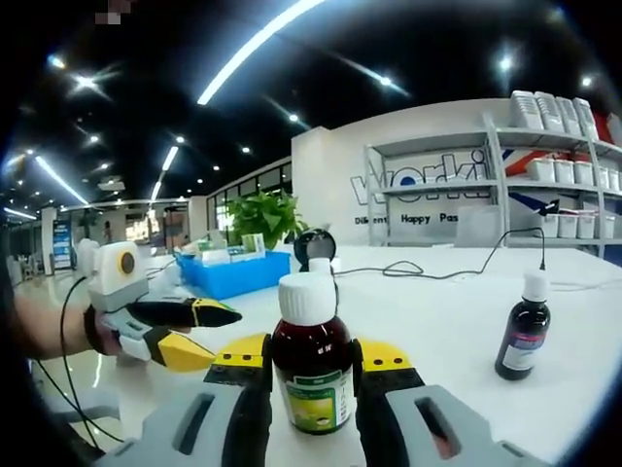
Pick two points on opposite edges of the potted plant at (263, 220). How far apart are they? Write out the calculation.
Actual size ≈ 25.9 cm
Opposite edges: (233, 230), (294, 211)
Size in the image = √((294 − 233)² + (230 − 211)²) = 64 px
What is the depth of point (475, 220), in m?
1.39
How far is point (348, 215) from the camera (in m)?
3.12
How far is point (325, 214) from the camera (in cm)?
322.4
